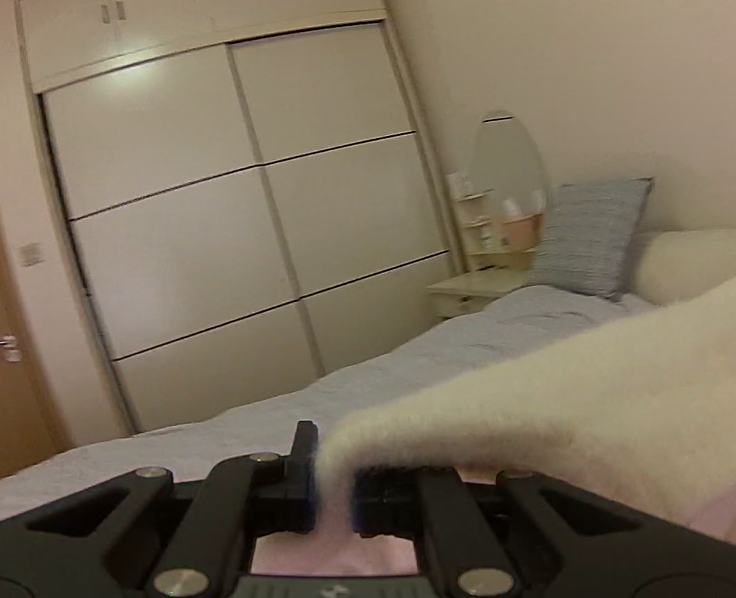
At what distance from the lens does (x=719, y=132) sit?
1.097 meters

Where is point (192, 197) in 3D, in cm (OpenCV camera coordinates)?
(-72.1, -42.1, 203.9)

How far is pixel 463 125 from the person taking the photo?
2.122 metres

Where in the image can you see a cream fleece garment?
[658,366]

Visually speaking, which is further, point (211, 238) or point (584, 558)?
point (211, 238)

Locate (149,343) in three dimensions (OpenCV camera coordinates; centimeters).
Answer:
(-89.4, 18.0, 200.7)

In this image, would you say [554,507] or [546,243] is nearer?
[554,507]

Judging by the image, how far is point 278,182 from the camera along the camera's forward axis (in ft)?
7.127

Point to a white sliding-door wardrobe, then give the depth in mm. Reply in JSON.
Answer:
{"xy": [240, 198], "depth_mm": 2118}

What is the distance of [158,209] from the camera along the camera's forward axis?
1.992 m

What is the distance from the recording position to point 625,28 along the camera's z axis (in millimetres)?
1246

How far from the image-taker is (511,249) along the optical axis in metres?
2.106

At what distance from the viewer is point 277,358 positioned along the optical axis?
2.200 m

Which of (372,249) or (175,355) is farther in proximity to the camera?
(372,249)

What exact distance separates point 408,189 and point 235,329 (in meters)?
1.014

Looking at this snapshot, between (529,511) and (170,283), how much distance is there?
212.3cm

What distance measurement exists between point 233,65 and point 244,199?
0.604m

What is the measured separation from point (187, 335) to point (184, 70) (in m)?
1.134

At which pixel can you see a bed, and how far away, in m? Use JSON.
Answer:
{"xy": [331, 401], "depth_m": 1.279}

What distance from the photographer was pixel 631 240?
130.5 centimetres
